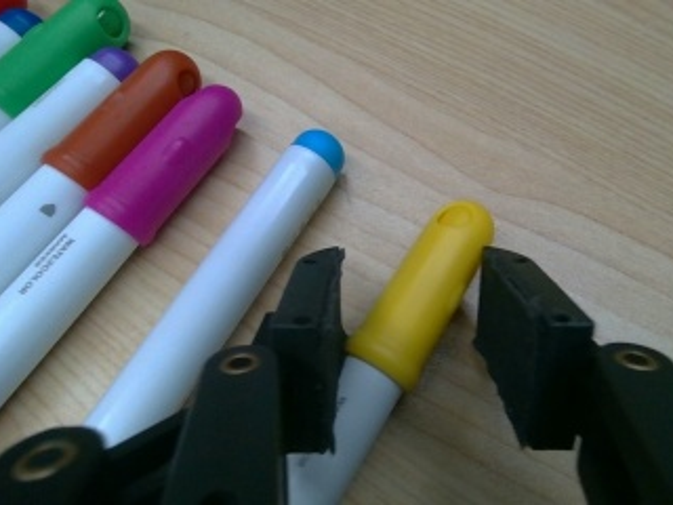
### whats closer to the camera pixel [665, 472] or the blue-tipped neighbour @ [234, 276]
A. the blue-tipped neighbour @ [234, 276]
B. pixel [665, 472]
B

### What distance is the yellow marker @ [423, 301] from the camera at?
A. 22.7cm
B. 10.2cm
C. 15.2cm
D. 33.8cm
B

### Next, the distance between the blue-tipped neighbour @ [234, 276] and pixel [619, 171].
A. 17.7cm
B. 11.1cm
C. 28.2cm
B

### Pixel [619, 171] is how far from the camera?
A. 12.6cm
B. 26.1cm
A

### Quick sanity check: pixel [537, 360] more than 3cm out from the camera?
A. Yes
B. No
A

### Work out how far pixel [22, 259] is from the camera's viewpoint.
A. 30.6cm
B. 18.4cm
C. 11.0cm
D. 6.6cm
C

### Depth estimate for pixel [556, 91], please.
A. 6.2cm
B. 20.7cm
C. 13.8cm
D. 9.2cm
C

